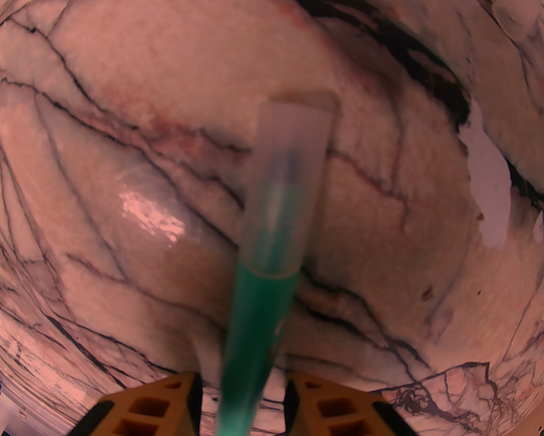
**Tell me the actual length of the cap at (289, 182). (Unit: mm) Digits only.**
38

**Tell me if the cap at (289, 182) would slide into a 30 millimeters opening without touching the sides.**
Yes.

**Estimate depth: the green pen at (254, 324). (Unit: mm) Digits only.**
68

